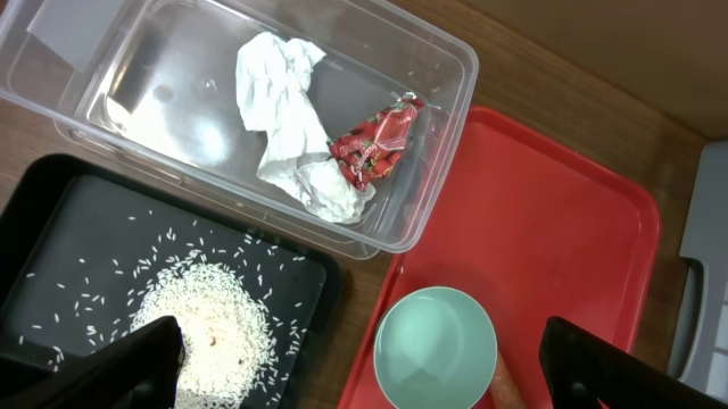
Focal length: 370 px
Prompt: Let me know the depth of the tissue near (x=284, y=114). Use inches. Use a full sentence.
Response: The distance between the lens and the tissue near (x=284, y=114) is 12.9 in.

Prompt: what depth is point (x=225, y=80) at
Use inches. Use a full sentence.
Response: From the lens, point (x=225, y=80) is about 14.1 in away.

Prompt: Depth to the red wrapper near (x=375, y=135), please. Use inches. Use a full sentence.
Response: The range from the camera to the red wrapper near (x=375, y=135) is 14.3 in.

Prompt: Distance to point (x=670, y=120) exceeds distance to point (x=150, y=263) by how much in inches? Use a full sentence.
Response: The range offset of point (x=670, y=120) beyond point (x=150, y=263) is 5.8 in.

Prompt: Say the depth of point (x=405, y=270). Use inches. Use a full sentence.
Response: Point (x=405, y=270) is at a depth of 15.0 in.

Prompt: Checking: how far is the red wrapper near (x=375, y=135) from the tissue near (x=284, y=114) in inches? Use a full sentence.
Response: The distance of the red wrapper near (x=375, y=135) from the tissue near (x=284, y=114) is about 3.6 in.

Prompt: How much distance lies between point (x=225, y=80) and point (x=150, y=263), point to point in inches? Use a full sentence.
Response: In the real scene, point (x=225, y=80) and point (x=150, y=263) are separated by 7.3 in, point to point.

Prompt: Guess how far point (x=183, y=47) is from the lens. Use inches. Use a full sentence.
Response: Point (x=183, y=47) sits 14.0 in from the camera.

